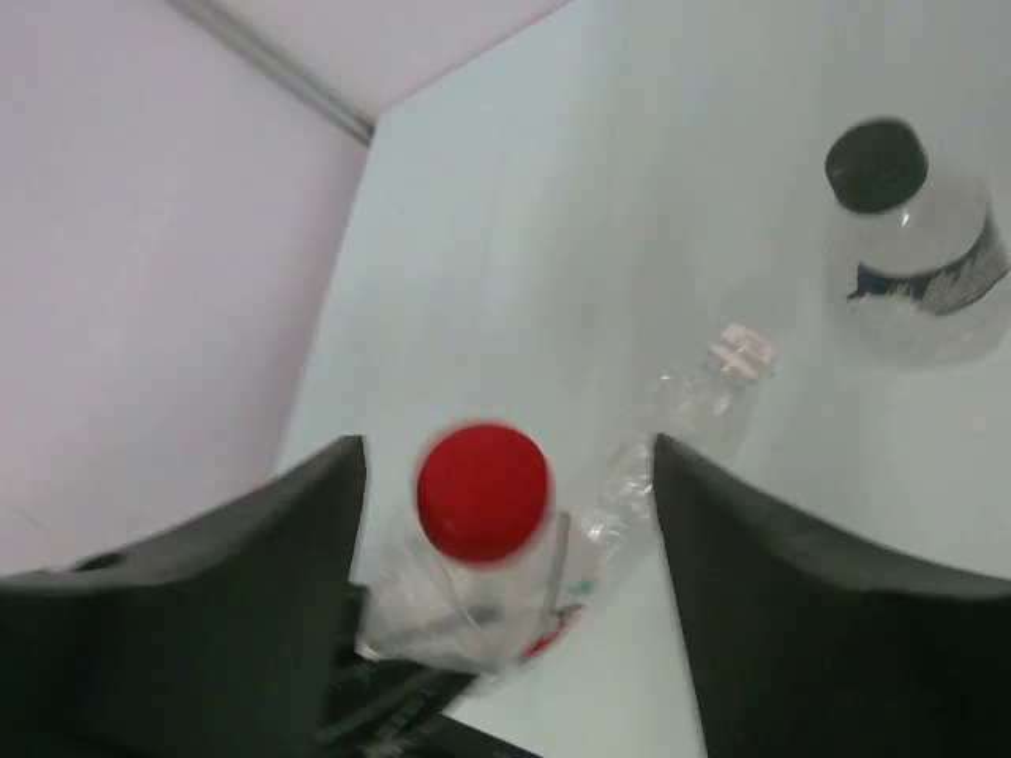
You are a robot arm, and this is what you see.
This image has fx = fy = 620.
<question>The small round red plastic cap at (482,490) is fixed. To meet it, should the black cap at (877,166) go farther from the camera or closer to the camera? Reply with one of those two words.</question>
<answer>Closer.</answer>
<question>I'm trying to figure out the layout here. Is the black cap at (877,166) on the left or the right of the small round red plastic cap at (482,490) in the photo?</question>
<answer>Right.</answer>
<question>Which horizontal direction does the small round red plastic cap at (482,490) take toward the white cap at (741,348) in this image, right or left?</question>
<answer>Right.</answer>
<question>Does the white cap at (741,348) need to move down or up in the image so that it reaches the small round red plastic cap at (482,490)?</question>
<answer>Down.</answer>
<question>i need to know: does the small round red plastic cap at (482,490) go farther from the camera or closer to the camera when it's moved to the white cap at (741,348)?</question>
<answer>Farther.</answer>
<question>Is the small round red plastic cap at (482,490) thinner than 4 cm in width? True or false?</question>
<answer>True.</answer>
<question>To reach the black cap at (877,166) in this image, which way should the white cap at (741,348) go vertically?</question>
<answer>Up.</answer>
